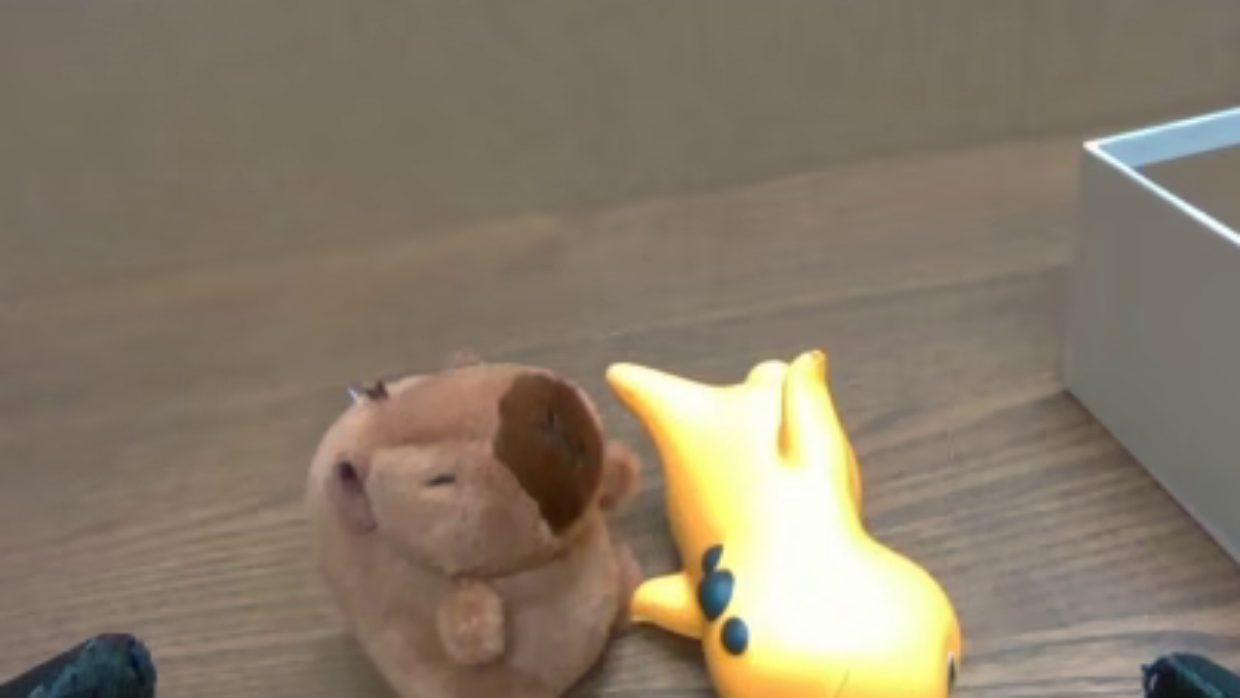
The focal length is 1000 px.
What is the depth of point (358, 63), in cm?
56.3
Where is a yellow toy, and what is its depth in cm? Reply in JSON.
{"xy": [813, 610], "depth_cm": 23.8}
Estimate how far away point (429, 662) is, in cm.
26.4
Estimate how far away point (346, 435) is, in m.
0.26
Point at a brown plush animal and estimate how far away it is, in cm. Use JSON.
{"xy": [472, 475], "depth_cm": 24.6}
